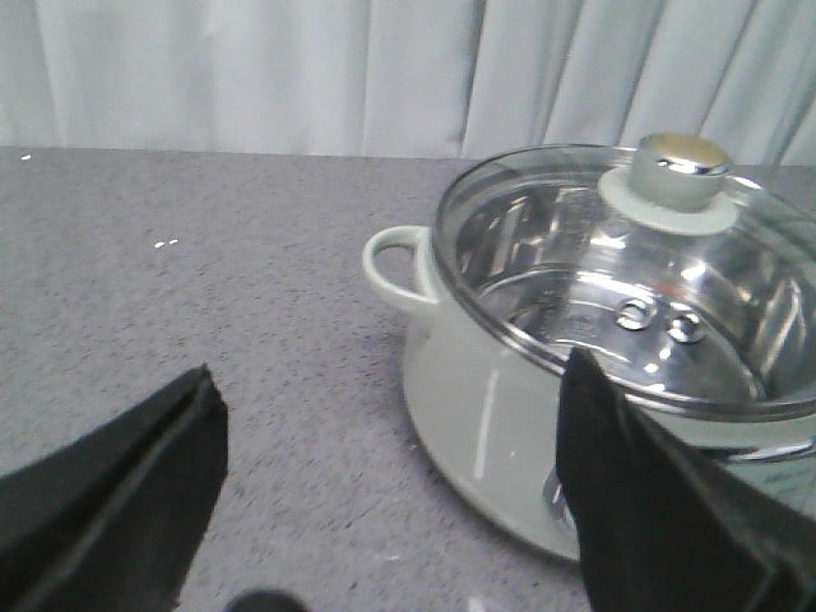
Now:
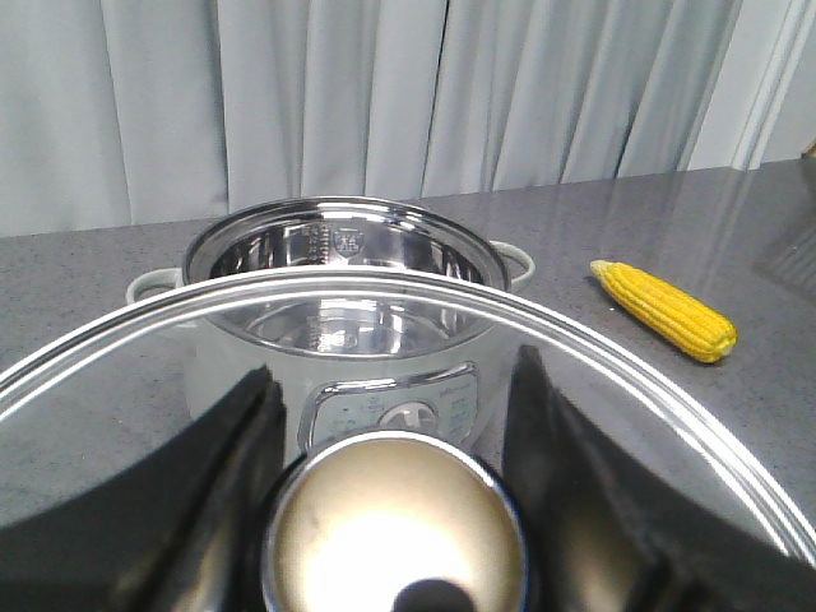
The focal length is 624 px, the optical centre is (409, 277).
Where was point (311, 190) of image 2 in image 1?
[557, 139]
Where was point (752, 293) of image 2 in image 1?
out of view
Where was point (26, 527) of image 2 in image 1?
on the gripper
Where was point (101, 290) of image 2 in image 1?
[325, 225]
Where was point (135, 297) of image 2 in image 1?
[372, 256]
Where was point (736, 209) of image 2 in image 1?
out of view
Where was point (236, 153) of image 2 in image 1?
[482, 88]
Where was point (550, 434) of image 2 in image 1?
on the gripper
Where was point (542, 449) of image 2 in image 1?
on the gripper
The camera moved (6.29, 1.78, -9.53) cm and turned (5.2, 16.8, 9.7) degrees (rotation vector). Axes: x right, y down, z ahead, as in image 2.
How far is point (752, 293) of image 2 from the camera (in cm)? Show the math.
Same point in image 1: out of view, so can't triangulate
Estimated depth ~ 77.1 cm
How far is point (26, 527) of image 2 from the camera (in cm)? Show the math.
Same point in image 1: it moves with the camera, so can't triangulate
Estimated depth ~ 6.5 cm
